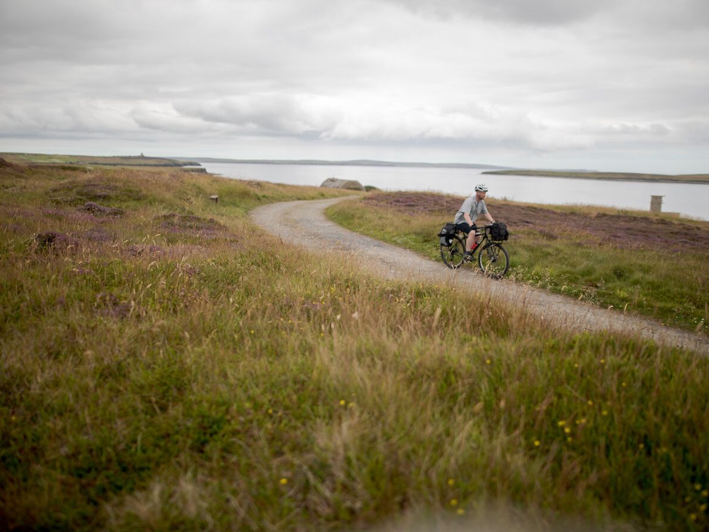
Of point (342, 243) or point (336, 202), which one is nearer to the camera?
point (342, 243)

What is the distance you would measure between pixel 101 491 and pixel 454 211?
2665 cm

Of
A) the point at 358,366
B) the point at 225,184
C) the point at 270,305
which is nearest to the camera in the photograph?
the point at 358,366

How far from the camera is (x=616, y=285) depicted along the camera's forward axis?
36.0 ft

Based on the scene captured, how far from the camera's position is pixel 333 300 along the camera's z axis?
694 cm

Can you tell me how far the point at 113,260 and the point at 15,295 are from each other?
7.00 feet

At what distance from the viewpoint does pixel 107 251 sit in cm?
870

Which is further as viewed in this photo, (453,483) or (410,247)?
(410,247)

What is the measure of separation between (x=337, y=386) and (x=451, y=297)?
3.64m

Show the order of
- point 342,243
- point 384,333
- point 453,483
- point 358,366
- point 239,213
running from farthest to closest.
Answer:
point 239,213 → point 342,243 → point 384,333 → point 358,366 → point 453,483

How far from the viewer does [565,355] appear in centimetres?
451

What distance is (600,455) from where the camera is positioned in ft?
10.1

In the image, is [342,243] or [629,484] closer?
[629,484]

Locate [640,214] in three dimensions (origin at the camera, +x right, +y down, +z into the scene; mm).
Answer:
(28164, -5047, 37630)

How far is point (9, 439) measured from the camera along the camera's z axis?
11.3 ft

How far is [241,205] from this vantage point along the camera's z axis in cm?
2942

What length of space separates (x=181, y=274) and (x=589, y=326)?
291 inches

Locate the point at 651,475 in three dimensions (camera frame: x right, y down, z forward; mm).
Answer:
(2305, 1627, 2960)

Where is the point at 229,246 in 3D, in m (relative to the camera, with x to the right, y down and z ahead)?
(-3.50, -0.54, 11.12)

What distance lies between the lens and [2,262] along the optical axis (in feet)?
23.4

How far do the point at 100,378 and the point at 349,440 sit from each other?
292 cm

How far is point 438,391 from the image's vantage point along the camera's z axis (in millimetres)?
3934

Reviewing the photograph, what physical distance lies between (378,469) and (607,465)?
6.06 feet
